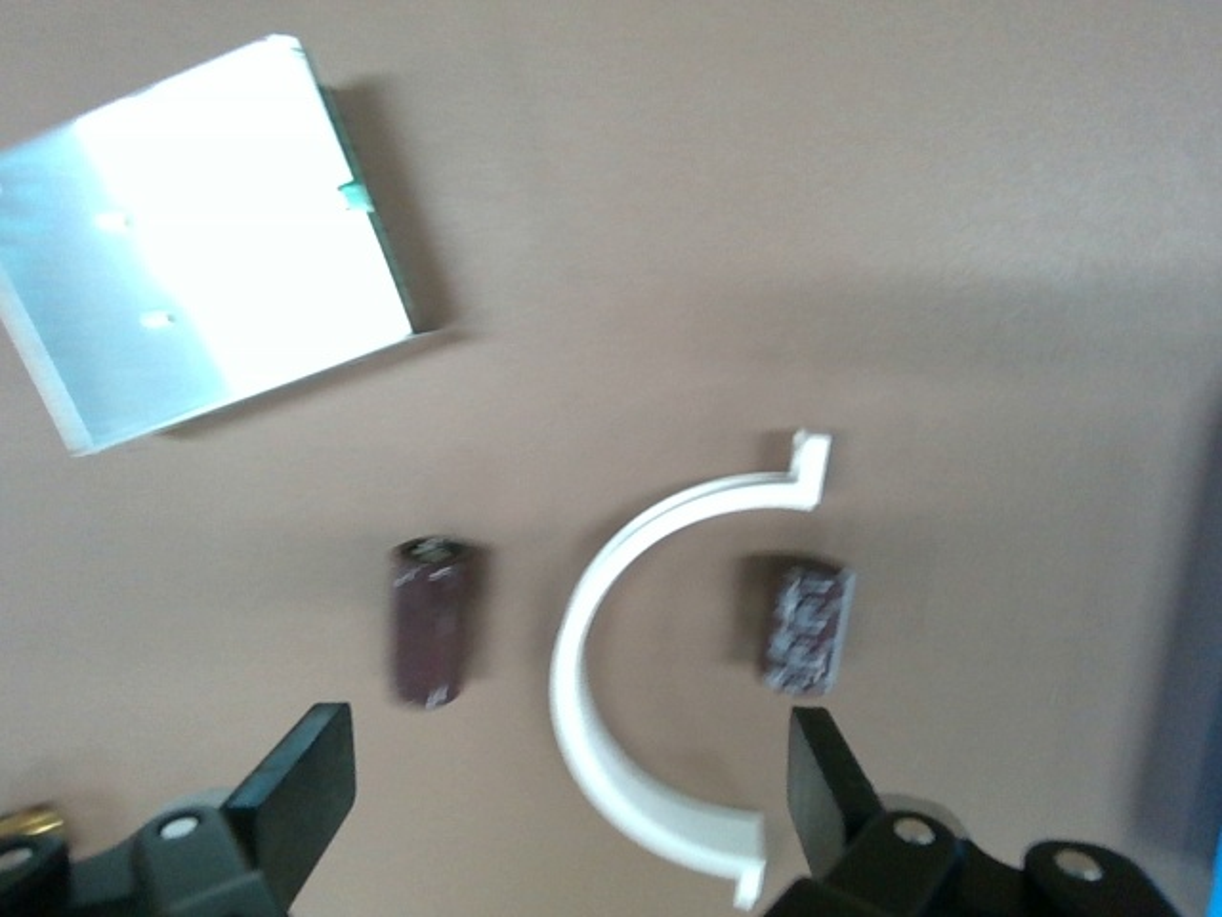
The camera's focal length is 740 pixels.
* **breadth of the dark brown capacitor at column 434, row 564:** 2.7 cm
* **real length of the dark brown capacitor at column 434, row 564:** 6.7 cm
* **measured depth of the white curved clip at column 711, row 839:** 30.6 cm
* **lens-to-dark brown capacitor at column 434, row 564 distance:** 28.1 cm
